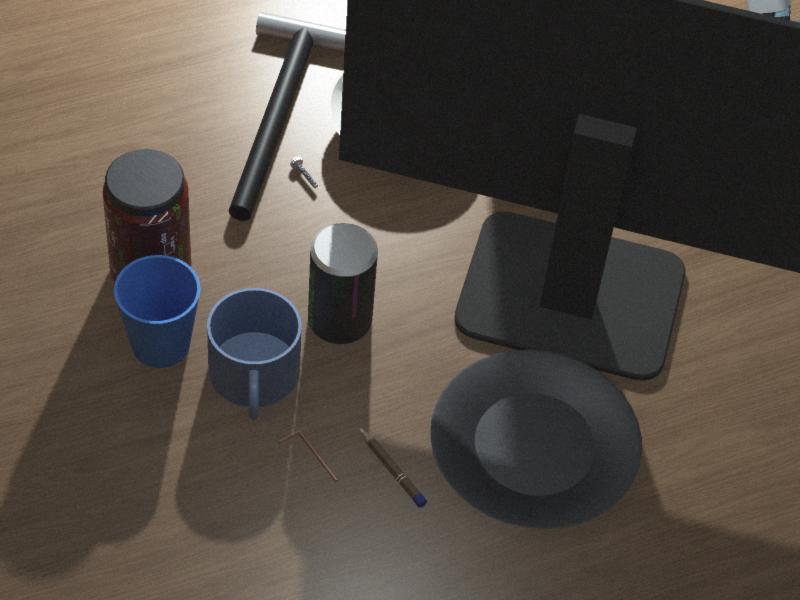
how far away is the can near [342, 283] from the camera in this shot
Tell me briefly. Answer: It's 193 cm away.
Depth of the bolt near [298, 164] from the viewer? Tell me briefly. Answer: That's 214 cm.
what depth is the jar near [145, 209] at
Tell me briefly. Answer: The camera is 191 cm from the jar near [145, 209].
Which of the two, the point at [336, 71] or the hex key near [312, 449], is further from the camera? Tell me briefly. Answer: The point at [336, 71] lies farther out.
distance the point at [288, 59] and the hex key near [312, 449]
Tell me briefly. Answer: I get 50 cm.
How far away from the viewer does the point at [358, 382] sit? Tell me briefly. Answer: The point at [358, 382] sits about 199 cm away.
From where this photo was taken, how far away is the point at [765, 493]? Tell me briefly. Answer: 194 cm.
